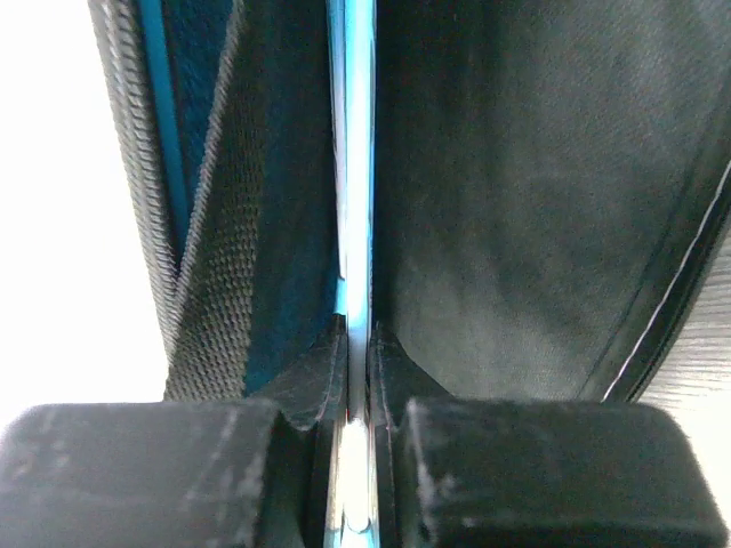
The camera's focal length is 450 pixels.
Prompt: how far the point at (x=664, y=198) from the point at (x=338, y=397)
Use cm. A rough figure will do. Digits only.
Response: 11

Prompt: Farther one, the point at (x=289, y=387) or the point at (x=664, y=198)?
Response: point at (x=664, y=198)

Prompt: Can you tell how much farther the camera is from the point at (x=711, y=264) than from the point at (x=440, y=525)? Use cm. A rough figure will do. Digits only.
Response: 9

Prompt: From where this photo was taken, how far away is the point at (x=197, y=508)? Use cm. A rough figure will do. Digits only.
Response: 3

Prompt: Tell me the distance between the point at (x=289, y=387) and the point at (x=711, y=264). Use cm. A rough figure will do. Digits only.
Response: 12

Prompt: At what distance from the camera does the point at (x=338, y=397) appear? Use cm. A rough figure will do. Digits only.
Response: 9

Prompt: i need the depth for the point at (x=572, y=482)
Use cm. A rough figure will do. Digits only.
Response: 3

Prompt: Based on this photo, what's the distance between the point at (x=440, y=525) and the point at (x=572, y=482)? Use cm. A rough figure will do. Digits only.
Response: 1

